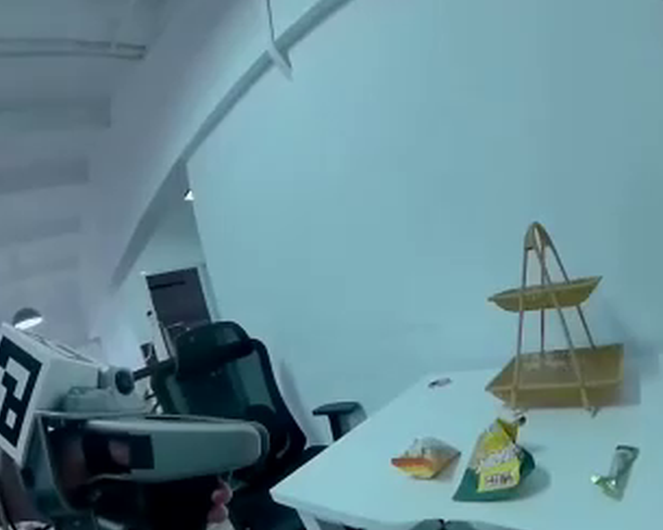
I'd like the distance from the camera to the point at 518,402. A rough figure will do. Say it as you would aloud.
forty-nine centimetres
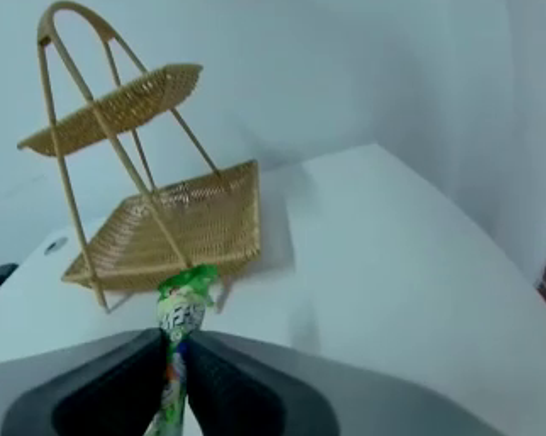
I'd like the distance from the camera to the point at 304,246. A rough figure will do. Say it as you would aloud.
thirty-one centimetres
